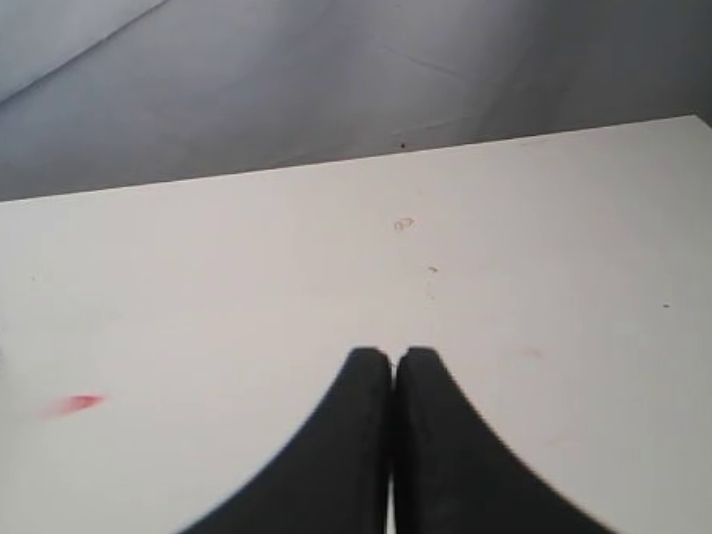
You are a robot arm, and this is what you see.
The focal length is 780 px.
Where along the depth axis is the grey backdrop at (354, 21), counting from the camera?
~0.904 metres

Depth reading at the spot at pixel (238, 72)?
~0.930 metres

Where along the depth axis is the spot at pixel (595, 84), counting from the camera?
~0.950 metres

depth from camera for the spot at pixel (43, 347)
~0.503 metres

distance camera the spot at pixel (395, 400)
~0.101 metres

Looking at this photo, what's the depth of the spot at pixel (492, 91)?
~0.951 metres

